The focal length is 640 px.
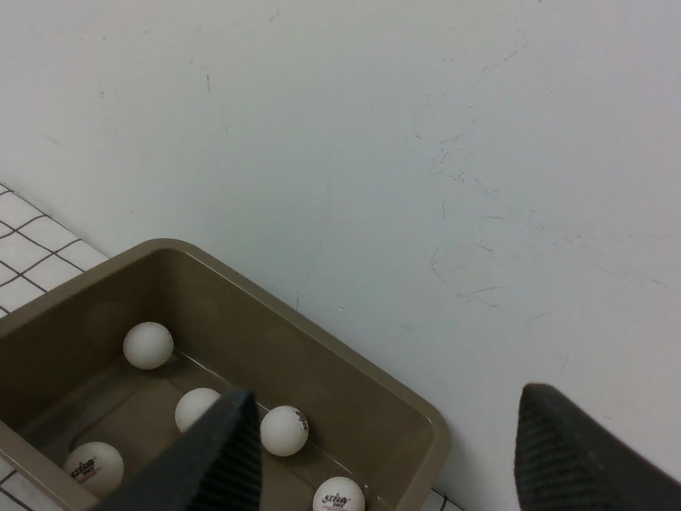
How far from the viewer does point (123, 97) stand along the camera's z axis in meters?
0.564

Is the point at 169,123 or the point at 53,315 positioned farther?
the point at 169,123

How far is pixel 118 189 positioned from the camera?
616mm

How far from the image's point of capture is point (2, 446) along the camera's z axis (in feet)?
1.257

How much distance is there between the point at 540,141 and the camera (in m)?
0.402

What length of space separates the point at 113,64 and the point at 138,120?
0.158 feet

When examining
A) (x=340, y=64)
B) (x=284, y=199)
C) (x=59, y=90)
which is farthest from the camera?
(x=59, y=90)

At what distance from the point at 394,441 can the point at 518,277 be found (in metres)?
0.180

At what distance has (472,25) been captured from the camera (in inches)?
15.52

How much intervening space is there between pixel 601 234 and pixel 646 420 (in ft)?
0.470

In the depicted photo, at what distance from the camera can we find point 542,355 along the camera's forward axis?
1.525 ft

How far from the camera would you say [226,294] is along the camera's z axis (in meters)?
0.561

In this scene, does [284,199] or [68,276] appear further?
[68,276]

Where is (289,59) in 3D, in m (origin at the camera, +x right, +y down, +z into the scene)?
(-0.036, -0.140, 0.468)

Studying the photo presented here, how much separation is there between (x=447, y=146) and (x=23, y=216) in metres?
0.454

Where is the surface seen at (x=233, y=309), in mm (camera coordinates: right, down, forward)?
(-93, 47, 563)

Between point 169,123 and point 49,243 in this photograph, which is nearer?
point 169,123

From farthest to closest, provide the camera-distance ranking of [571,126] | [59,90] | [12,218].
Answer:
[12,218] → [59,90] → [571,126]

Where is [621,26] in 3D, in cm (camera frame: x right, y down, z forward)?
(15.6, -12.7, 35.4)

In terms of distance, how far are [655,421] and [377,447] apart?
21.9 centimetres

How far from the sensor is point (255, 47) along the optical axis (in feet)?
1.567

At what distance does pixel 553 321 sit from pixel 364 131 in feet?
0.625

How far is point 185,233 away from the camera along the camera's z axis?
0.597 m
